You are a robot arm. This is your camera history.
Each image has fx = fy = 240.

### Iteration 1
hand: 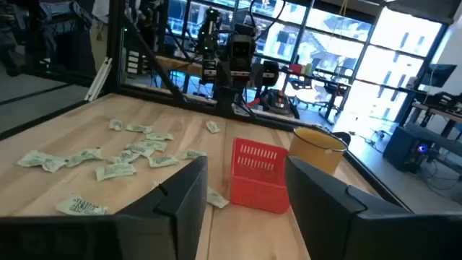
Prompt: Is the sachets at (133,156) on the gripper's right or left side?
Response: left


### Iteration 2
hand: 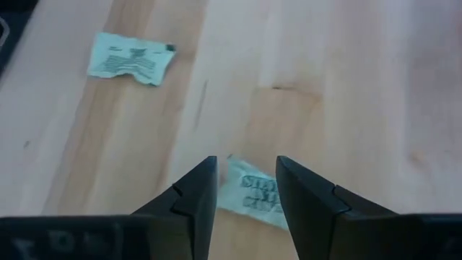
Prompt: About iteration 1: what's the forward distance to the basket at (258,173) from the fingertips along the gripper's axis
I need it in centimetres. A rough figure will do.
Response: 31

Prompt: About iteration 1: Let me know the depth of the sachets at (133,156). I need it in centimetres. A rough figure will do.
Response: 42

